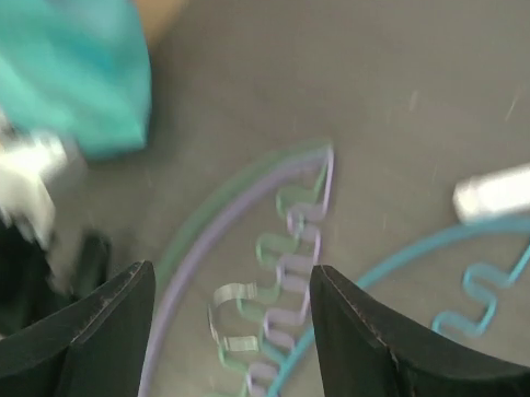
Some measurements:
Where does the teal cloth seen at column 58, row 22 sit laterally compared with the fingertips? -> Maybe 11.8 cm left.
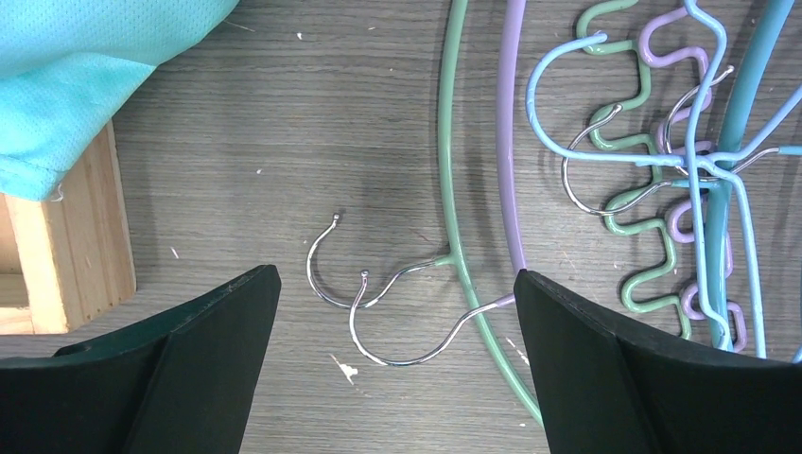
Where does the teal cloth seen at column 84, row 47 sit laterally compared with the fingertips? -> Maybe 10.0 cm left.
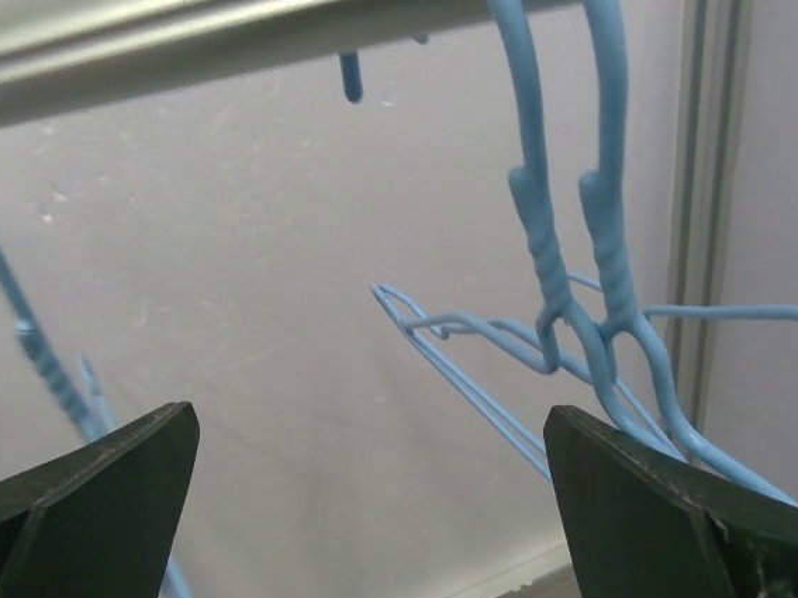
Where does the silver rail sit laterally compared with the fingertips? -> Maybe 5.8 cm left.
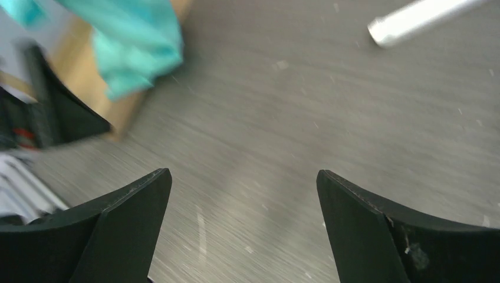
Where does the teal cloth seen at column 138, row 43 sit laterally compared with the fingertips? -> Maybe 14.0 cm left.
